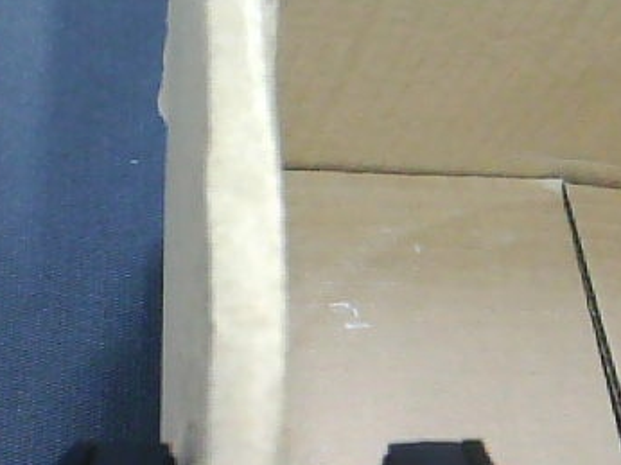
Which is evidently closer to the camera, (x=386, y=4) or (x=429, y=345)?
(x=386, y=4)

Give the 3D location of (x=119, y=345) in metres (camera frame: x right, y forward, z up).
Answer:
(-0.073, 0.337, -0.043)

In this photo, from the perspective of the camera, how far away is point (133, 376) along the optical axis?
0.329 metres

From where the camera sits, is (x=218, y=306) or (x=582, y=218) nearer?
(x=218, y=306)

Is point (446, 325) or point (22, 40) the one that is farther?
point (22, 40)

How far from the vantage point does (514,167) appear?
34.6 cm

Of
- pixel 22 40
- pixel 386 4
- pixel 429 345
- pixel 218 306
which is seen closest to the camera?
pixel 218 306

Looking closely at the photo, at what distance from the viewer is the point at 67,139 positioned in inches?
15.12

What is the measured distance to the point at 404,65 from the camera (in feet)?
0.944

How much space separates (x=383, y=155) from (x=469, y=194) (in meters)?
0.039

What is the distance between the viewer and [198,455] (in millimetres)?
89

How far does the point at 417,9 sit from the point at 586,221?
138 mm

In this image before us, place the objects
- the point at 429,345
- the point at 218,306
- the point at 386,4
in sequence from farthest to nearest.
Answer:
the point at 429,345
the point at 386,4
the point at 218,306

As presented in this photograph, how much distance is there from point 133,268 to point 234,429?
270 mm

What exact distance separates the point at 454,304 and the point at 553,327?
0.130 ft

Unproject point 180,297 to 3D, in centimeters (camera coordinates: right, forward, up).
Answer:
(-2.0, 13.4, -1.0)

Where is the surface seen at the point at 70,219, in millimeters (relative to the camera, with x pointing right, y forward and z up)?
(-100, 366, 5)

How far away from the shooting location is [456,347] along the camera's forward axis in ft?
1.056

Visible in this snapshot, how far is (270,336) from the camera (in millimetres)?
92

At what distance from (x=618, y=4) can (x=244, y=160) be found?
0.674 ft

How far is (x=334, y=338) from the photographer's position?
31.9 centimetres

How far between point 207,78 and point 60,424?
0.253m

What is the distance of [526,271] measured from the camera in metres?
0.343
